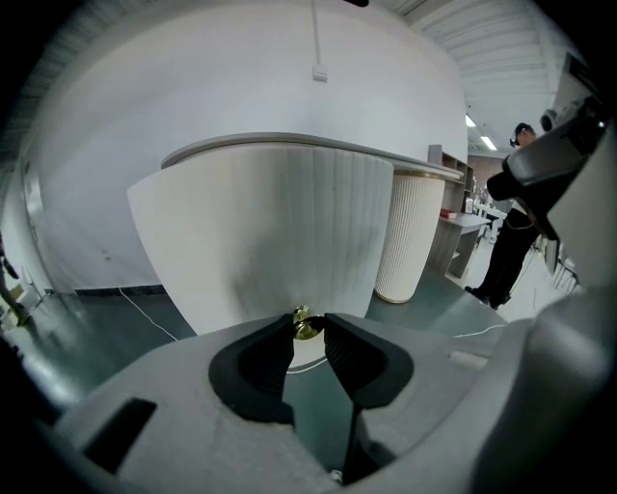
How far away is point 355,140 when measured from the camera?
2.562ft

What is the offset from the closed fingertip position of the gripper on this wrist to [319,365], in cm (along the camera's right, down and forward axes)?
(3.8, 47.0, 42.0)

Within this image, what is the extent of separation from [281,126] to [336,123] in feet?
1.10

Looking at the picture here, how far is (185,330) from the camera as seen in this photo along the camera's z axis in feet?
2.08

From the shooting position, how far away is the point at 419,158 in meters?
0.94

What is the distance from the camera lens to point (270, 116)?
0.62m

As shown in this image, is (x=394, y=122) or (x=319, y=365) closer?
(x=319, y=365)

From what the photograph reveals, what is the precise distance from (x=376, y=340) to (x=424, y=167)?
589 mm

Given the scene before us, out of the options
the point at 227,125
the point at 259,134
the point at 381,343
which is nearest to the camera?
the point at 381,343

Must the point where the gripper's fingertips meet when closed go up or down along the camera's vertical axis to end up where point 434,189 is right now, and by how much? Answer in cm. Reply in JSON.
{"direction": "up", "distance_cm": 30.6}

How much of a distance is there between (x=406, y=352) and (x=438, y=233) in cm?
148.2

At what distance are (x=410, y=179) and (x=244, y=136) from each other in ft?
2.20

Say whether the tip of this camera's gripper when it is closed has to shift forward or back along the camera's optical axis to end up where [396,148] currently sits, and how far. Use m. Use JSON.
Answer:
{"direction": "forward", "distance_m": 0.750}

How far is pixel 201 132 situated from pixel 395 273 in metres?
1.32

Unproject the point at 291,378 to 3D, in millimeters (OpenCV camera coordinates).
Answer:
(-72, 553, 477)

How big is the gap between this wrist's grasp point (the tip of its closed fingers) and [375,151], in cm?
38.9

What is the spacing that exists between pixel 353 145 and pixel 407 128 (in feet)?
3.58

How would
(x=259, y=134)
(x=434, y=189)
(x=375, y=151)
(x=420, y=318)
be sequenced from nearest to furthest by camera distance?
(x=259, y=134) → (x=375, y=151) → (x=434, y=189) → (x=420, y=318)

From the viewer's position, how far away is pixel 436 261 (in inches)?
42.80

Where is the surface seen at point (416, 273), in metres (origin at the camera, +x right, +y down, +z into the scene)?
(0.620, 0.160, 0.716)

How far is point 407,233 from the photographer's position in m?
0.64

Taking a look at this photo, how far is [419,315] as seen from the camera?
0.69 m

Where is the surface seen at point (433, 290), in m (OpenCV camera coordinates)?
(0.907, 0.331, 0.845)

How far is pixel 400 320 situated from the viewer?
0.69 m

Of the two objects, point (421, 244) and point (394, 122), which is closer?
point (421, 244)

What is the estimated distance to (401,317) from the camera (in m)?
0.70

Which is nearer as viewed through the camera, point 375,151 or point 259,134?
point 259,134
